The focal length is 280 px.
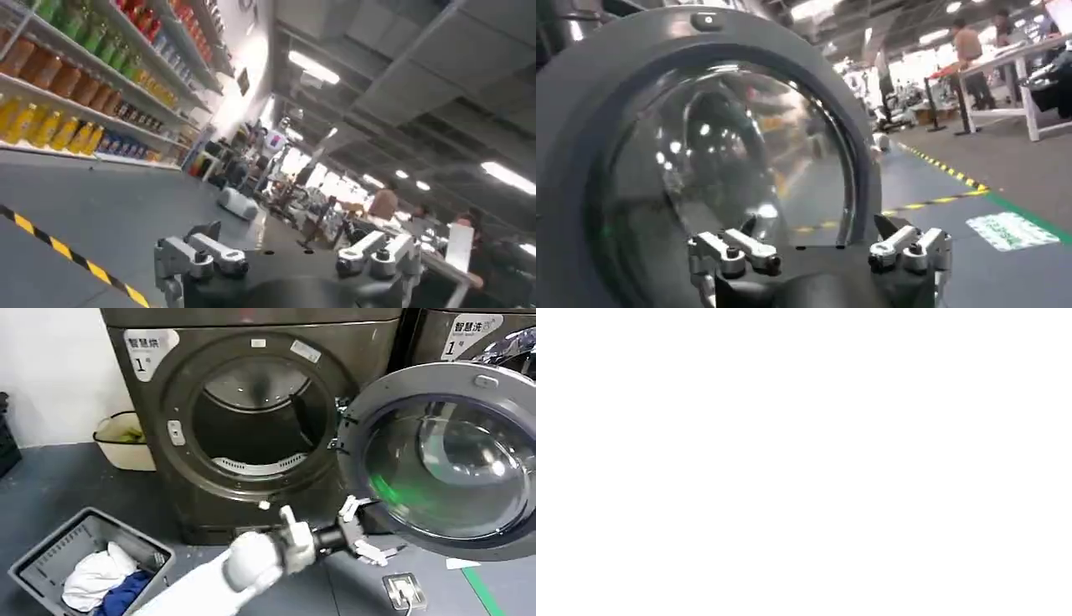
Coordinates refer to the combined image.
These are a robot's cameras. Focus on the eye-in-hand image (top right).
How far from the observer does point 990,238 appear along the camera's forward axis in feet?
3.666

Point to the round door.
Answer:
(587, 168)

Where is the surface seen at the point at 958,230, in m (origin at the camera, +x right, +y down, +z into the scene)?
(0.714, 0.348, 1.252)

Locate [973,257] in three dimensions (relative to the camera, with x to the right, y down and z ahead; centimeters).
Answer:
(63.8, 38.4, 102.0)

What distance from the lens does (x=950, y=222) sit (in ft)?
4.466

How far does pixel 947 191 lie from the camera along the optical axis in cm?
183.7

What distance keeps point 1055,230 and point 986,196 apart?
1.716 feet

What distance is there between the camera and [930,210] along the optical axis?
1599 millimetres

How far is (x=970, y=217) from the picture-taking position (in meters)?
1.358

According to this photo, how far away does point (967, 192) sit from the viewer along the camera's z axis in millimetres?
1709

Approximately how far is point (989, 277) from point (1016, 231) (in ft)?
1.175

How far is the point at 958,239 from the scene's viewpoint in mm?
1173

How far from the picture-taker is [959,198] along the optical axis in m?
1.639

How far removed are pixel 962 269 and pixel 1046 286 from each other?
229 millimetres
